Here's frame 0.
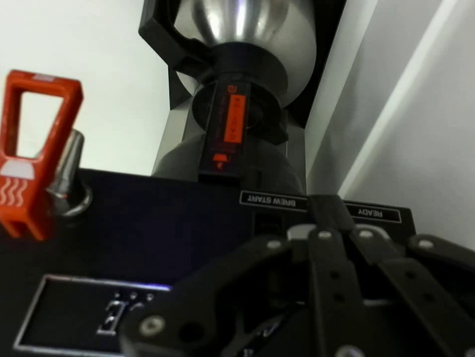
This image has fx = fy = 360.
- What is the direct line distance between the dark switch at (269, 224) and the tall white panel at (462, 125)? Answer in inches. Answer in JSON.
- {"answer_in": 7.4}
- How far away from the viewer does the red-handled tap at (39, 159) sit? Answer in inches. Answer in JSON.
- {"answer_in": 5.6}
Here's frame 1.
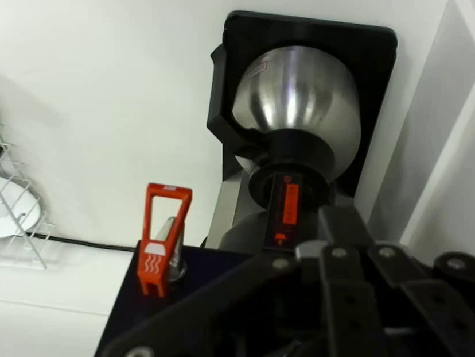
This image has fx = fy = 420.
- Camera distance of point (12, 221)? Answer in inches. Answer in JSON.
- {"answer_in": 33.7}
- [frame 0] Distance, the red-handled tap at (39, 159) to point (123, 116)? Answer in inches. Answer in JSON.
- {"answer_in": 20.9}
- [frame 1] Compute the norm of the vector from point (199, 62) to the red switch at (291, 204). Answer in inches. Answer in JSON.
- {"answer_in": 12.8}
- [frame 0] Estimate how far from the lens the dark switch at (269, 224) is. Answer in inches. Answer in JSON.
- {"answer_in": 7.4}
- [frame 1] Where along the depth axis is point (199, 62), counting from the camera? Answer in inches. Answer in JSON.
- {"answer_in": 22.9}
